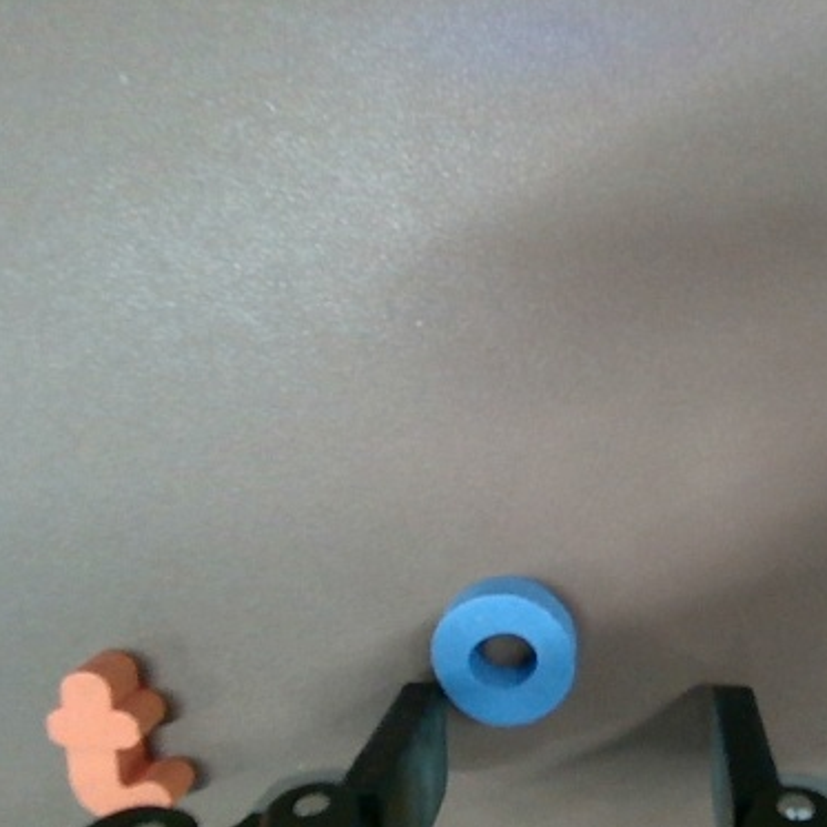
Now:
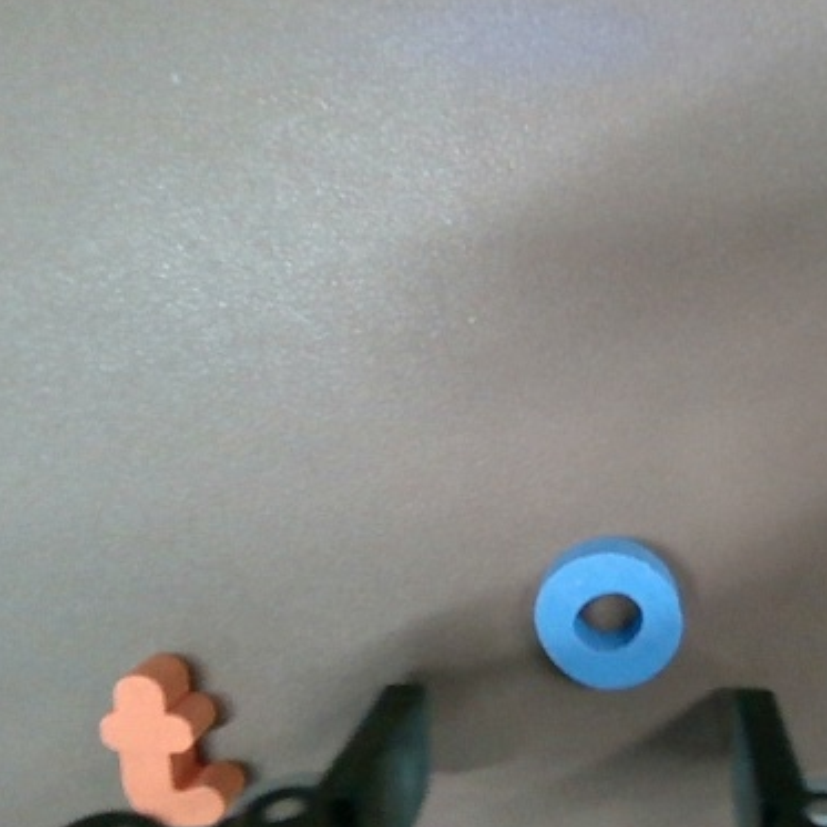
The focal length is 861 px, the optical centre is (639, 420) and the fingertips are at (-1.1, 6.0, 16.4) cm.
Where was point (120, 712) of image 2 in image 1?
[67, 708]
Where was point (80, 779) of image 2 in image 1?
[28, 774]
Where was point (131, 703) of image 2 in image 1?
[78, 700]
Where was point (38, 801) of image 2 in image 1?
out of view
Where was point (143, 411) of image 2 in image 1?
[91, 409]
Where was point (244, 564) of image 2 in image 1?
[193, 562]
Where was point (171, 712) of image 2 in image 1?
[119, 709]
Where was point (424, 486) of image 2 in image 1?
[372, 488]
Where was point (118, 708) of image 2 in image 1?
[65, 704]
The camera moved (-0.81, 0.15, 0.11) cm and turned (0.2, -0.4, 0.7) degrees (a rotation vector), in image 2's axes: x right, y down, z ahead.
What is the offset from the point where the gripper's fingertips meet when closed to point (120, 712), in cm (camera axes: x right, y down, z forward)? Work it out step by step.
Match in image 1: (67, 708)
Lens distortion: small
With the camera's turn undone = (67, 708) rotated by (-0.2, 0.4, -0.7) degrees = (79, 717)
Shift in x = 79 - 120 = -41 px
Pixels from centre = 79 - 639 = -560 px
Depth = (focal length * move right - pixels from centre * move ahead) / shift = (861 * (-0.81) - (-560) * 0.11) / (-41) = (-697.41 - (-61.6)) / (-41) = -635.81 / (-41) = 15.5 cm
Right of the camera ≈ -9.5 cm
Down from the camera ≈ 5.3 cm
From the fingertips = (right, down, depth) - fingertips = (-9.5, 5.3, 15.5) - (-1.1, 6.0, 16.4) = (-8.4, -0.7, -0.9) cm
Between the fingers? no
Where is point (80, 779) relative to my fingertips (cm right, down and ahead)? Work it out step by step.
Match in image 1: (28, 774)
Lens distortion: small
With the camera's turn undone = (28, 774) rotated by (-0.2, 0.4, -0.7) degrees = (40, 783)
Shift in x = 40 - 80 = -40 px
Pixels from centre = 40 - 639 = -599 px
Depth = (focal length * move right - pixels from centre * move ahead) / shift = (861 * (-0.81) - (-599) * 0.11) / (-40) = (-697.41 - (-65.89)) / (-40) = -631.52 / (-40) = 15.8 cm
Right of the camera ≈ -10.4 cm
Down from the camera ≈ 6.7 cm
From the fingertips = (right, down, depth) - fingertips = (-10.4, 6.7, 15.8) - (-1.1, 6.0, 16.4) = (-9.3, 0.7, -0.6) cm
Between the fingers? no
